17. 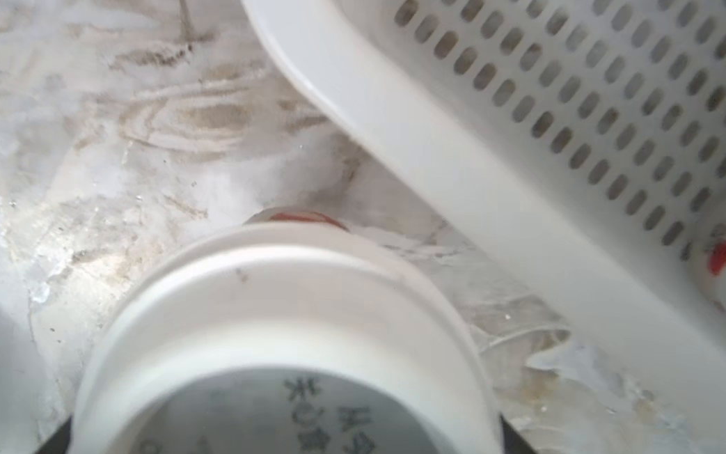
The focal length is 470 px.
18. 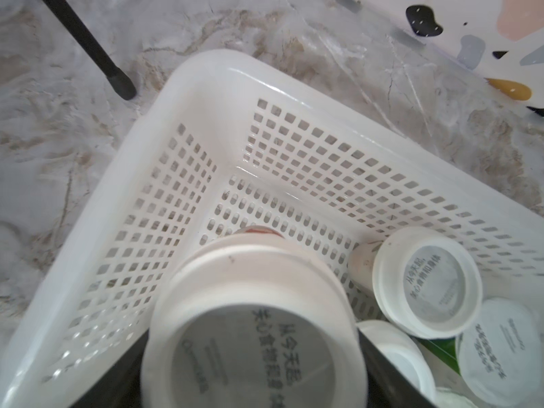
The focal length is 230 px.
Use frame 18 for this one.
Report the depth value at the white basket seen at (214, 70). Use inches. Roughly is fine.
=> 5in
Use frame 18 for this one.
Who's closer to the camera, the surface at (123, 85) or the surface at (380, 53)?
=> The surface at (123, 85)
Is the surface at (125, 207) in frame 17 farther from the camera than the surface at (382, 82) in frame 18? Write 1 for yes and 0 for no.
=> 0
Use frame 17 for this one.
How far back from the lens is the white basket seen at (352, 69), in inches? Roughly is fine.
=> 3in
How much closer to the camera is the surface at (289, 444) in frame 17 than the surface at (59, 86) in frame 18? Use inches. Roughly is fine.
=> 6in
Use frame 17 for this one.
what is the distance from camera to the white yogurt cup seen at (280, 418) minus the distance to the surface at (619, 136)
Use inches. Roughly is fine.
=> -5in
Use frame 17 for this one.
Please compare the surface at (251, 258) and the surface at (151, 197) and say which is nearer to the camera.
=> The surface at (251, 258)
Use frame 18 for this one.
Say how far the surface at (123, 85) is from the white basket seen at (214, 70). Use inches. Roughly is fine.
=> 5in
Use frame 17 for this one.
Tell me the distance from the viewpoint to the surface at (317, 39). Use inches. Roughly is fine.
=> 3in
